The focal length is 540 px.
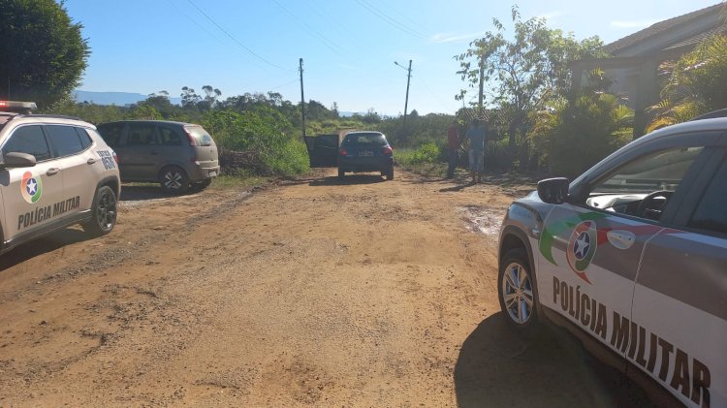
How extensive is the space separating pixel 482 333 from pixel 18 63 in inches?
550

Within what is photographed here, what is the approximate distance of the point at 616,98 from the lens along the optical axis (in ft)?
45.0

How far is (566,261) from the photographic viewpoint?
131 inches

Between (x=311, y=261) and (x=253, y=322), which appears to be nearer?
(x=253, y=322)

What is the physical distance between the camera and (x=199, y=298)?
5.14m

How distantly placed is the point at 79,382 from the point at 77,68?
551 inches

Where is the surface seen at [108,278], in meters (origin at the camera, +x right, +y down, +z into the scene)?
(-2.75, 0.80, 5.82)

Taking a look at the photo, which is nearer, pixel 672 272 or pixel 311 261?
pixel 672 272

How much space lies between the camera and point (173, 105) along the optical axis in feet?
142

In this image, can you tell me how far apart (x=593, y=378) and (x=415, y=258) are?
11.2ft

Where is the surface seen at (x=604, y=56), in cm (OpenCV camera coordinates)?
(856, -523, 1923)

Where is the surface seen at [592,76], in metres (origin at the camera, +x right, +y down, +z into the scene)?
(6.38, -3.56, 15.07)

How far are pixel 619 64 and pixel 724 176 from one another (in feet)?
42.6

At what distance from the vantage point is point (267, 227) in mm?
8789

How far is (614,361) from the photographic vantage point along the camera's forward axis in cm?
284

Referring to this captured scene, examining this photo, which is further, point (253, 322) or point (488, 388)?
point (253, 322)

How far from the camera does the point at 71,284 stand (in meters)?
5.60

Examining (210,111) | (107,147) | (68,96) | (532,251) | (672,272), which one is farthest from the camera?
(210,111)

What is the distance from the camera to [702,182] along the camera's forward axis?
2496mm

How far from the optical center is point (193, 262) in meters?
6.55

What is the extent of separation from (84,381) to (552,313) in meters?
3.08

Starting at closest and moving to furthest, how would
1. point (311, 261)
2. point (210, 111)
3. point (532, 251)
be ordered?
1. point (532, 251)
2. point (311, 261)
3. point (210, 111)

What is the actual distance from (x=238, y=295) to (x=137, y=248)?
2.69 m
